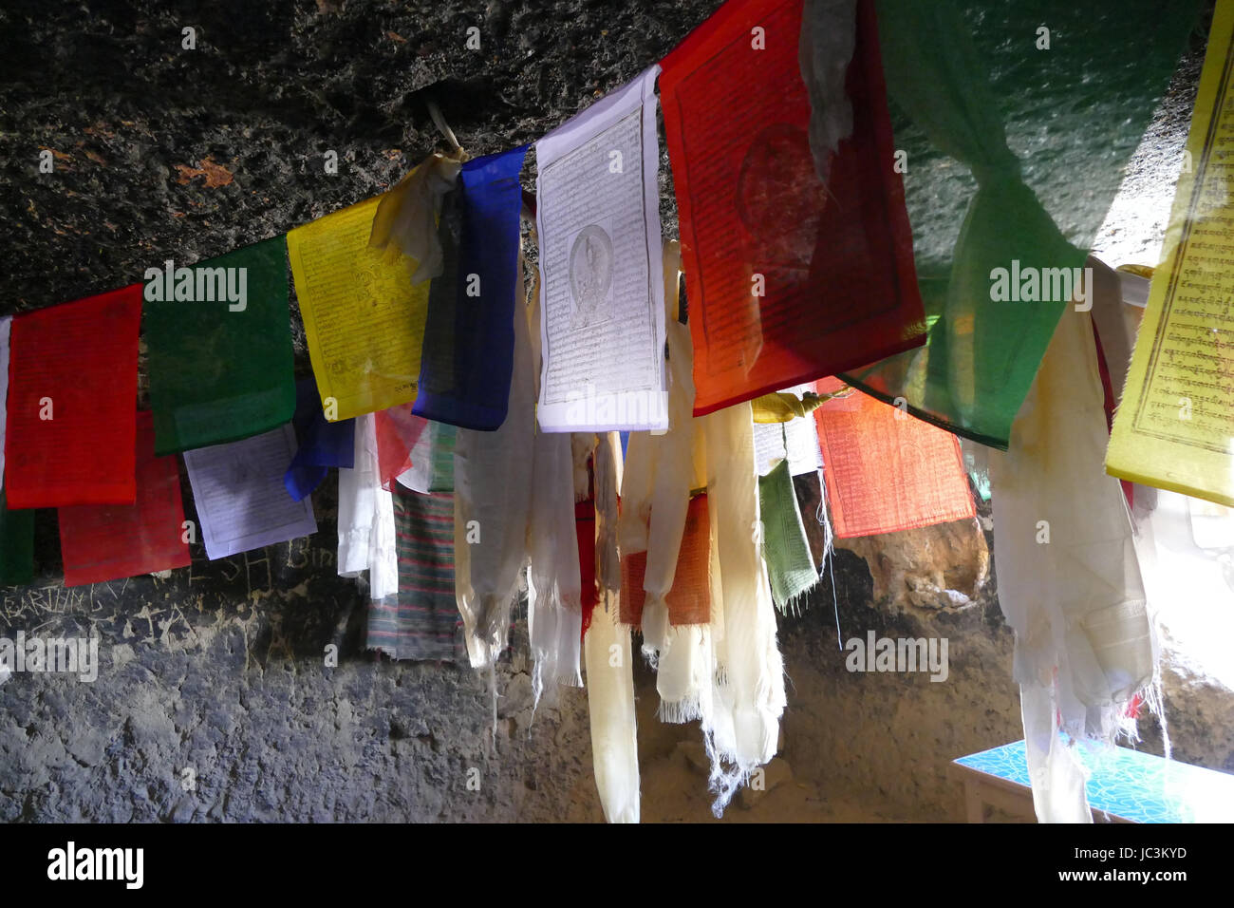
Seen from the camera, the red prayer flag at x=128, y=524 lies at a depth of 142.4 cm.
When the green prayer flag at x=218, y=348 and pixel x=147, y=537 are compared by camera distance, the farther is pixel x=147, y=537.
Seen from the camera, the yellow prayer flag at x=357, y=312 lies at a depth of 97.1 cm.
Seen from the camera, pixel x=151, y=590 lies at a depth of 157.0 cm.
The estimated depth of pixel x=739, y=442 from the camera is 93.6 cm.
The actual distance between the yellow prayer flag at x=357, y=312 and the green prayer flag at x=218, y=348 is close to 24.9 cm.
